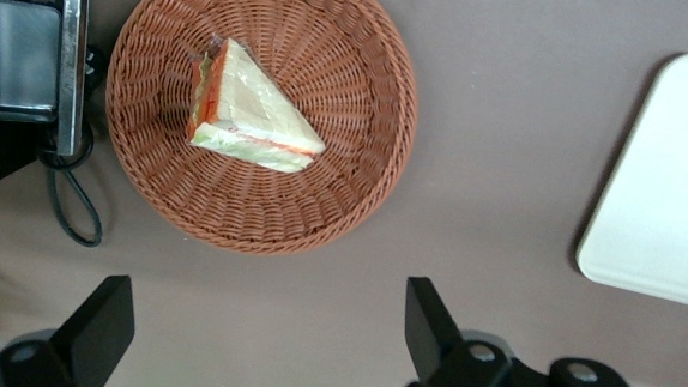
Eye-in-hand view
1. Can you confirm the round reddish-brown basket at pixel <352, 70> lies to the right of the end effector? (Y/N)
Y.
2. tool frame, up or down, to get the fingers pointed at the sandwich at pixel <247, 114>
To aim directly at the sandwich at pixel <247, 114>, the end effector must shift, in its own frame, up.
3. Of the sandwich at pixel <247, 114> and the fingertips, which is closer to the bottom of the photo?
The fingertips are nearer the bottom of the photo than the sandwich at pixel <247, 114>.
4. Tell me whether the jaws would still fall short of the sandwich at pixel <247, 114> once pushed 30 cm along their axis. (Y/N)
N.
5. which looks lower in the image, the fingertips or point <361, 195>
The fingertips are lower in the image.
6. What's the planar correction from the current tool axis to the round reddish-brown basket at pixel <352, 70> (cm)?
Move the gripper 5.9 cm right and 6.5 cm up.
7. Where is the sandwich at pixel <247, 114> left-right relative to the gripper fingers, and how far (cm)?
3.6 cm left, approximately.
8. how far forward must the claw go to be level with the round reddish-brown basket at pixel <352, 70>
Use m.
Roughly 0.313 m.
